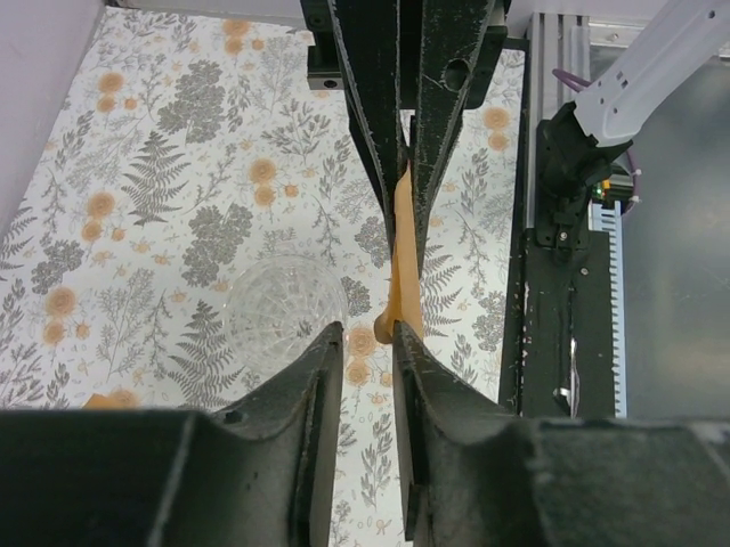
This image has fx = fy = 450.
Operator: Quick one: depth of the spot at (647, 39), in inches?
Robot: 15.9
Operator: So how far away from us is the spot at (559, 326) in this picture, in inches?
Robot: 22.5
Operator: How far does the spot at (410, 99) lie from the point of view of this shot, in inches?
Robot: 5.9
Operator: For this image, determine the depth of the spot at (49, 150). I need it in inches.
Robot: 26.4
